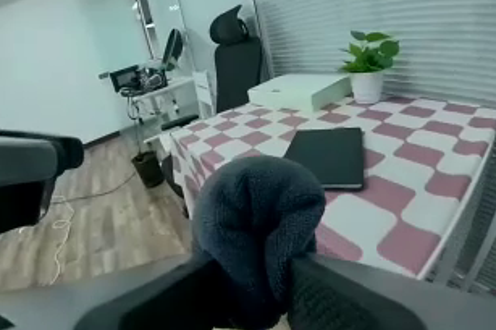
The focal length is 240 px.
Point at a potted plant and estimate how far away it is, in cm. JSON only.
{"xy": [374, 52], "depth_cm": 64.6}
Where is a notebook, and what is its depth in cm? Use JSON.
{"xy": [332, 152], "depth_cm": 44.8}
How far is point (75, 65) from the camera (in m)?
3.186
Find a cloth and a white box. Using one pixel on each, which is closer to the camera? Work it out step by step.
Cloth: at (259, 207), depth ≈ 10.3 cm
White box: at (299, 93), depth ≈ 73.6 cm
Comparison: 10.3 < 73.6
Answer: cloth
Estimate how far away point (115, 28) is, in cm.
337.7
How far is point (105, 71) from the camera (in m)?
3.438
